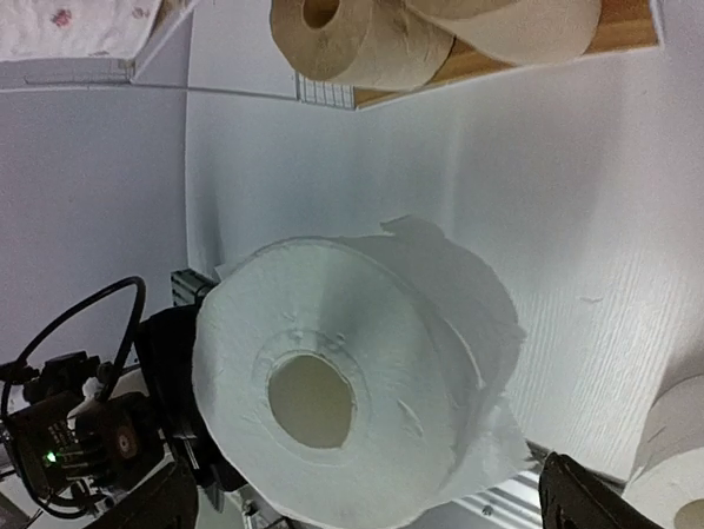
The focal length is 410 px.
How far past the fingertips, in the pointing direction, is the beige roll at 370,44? ~22.3 centimeters
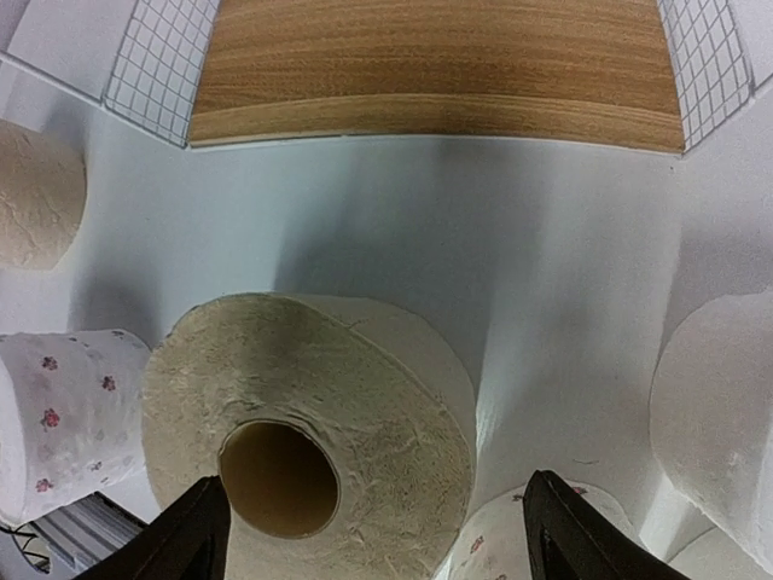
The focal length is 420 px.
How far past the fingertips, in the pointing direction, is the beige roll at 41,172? ~18.6 centimeters
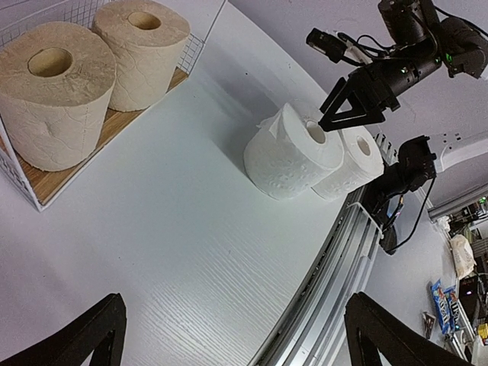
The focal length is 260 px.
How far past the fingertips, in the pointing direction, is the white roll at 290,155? ~23.0 centimeters
